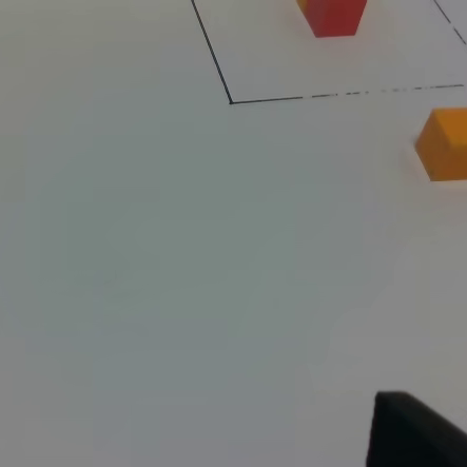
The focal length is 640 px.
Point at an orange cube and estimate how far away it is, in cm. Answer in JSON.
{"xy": [456, 144], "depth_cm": 44.1}
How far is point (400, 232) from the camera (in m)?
0.44
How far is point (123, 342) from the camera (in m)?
0.37
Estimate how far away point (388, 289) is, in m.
0.41
